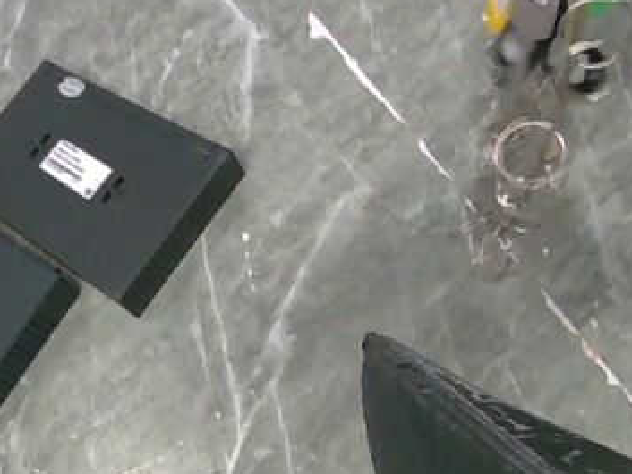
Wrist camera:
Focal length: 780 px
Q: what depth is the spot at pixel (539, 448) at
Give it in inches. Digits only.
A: 3.8
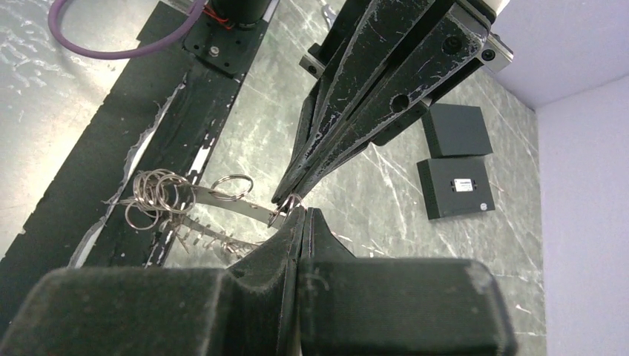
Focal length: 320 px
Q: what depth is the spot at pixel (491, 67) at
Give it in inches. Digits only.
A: 6.0
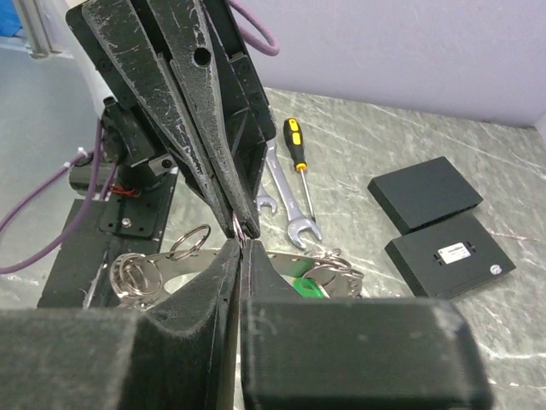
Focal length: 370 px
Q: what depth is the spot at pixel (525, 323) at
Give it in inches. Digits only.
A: 20.3
